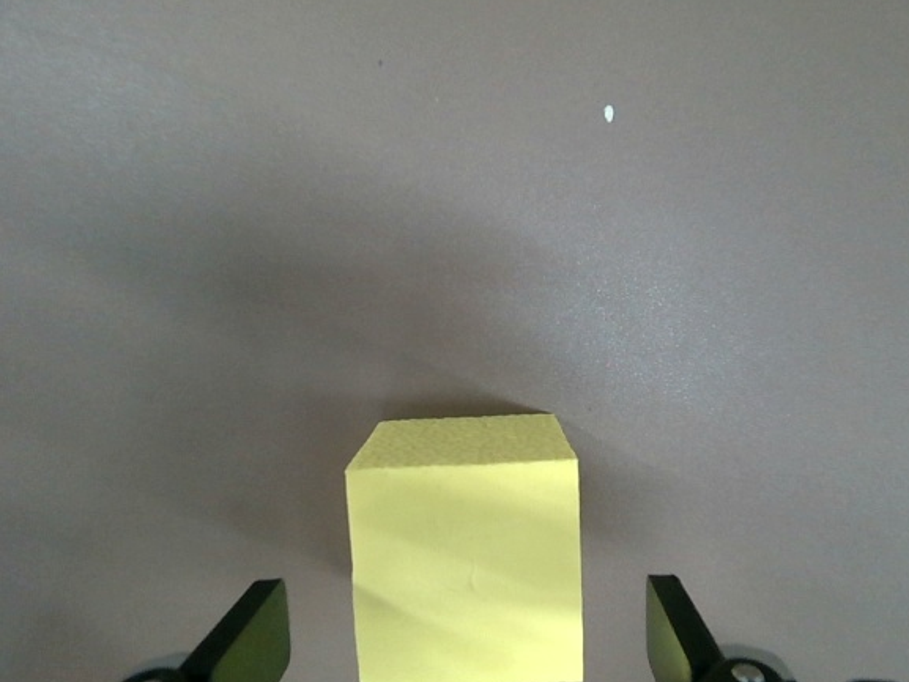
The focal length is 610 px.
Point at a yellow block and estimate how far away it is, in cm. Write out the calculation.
Pixel: (463, 504)
Edge pixels: (352, 559), (579, 546)
Apparent span = √((579 - 352)² + (559 - 546)²) = 227 px
Real span ≈ 5.8 cm
Depth = focal length · real span / apparent span = 610 · 5.8 / 227 = 15.6 cm
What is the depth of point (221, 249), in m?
0.200
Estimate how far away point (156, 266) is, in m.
0.199
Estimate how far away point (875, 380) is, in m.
0.214
